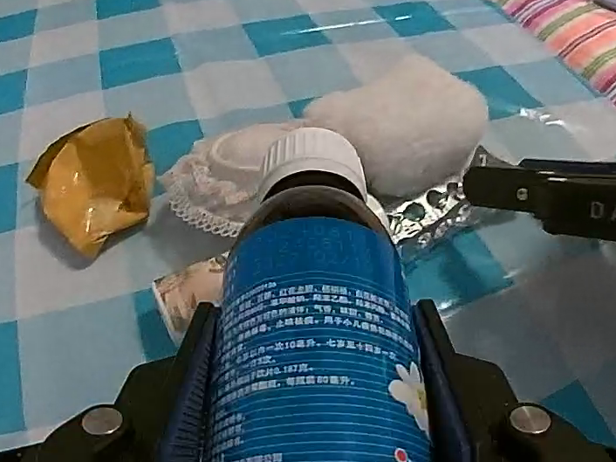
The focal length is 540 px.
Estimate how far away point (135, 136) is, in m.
0.239
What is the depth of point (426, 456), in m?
0.076
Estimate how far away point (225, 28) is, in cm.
39.2
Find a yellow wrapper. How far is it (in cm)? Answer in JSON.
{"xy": [92, 176], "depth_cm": 24.3}
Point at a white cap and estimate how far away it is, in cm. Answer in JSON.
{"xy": [311, 148], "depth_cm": 14.3}
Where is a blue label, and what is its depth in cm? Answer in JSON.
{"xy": [316, 413], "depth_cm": 7.5}
